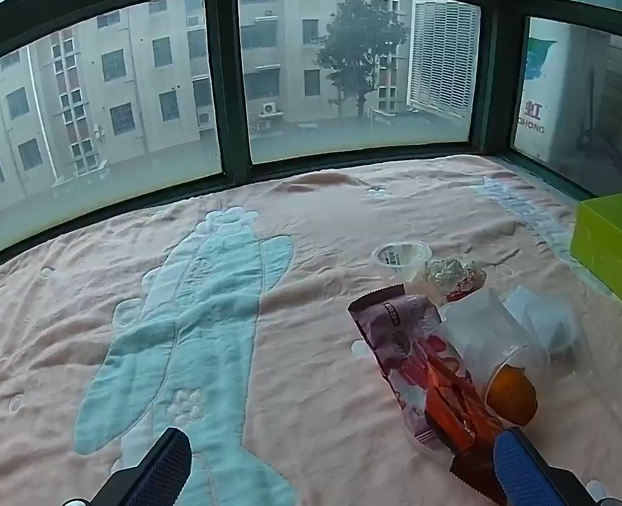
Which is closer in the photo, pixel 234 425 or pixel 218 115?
pixel 234 425

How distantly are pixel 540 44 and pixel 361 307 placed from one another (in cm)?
107.9

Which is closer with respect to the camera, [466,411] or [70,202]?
[466,411]

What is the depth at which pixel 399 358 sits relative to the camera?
28.6cm

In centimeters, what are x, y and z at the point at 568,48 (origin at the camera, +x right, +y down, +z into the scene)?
(69.7, -63.5, 76.5)

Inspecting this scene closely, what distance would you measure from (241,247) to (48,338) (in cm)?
29.0

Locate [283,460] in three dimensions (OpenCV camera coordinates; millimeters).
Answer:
(-23, 152, 248)

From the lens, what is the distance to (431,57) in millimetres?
753

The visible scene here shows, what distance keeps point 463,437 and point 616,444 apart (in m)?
0.180

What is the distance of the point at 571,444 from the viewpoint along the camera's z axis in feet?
0.733

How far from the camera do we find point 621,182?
932mm

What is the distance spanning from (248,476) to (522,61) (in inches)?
39.66

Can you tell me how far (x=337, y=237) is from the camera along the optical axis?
1.705 feet

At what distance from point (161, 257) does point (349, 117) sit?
492 millimetres

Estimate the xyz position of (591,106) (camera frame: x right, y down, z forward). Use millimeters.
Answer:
(840, -513, 864)

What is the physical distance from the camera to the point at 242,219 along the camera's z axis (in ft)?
1.931

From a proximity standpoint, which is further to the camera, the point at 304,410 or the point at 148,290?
the point at 148,290

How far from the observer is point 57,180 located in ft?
2.011

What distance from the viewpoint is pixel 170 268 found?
0.488 metres

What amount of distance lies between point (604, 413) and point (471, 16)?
0.869 m

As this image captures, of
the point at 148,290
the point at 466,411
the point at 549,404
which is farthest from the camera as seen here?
the point at 148,290

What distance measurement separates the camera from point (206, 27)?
571 millimetres

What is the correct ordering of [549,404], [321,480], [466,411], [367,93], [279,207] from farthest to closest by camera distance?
[367,93], [279,207], [549,404], [321,480], [466,411]
